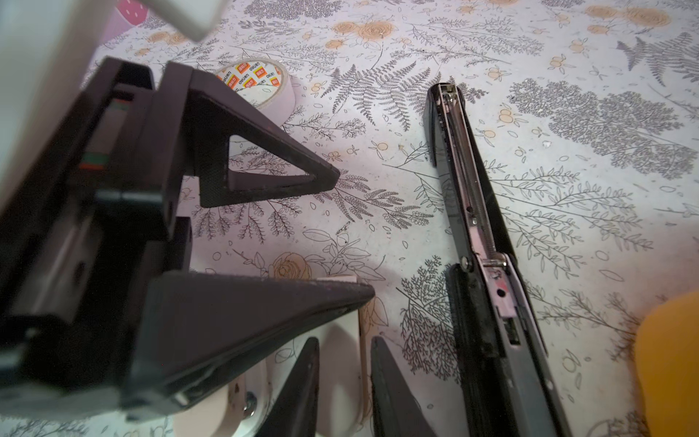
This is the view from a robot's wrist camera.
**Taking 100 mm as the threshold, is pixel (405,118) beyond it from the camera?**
Yep.

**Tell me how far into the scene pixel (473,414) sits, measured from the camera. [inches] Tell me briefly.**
The camera sees pixel (473,414) at a depth of 4.5 in.

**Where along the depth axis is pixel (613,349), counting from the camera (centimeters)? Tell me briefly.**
Along the camera's viewing axis, pixel (613,349) is 12.4 cm out.

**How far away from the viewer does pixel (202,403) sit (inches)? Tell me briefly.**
The range from the camera to pixel (202,403) is 3.8 in.

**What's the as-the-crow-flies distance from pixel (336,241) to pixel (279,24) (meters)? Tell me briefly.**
From pixel (336,241) to pixel (279,24) it is 0.329 m.

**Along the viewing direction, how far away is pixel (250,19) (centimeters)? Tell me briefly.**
The distance from the camera to pixel (250,19) is 36.0 cm.

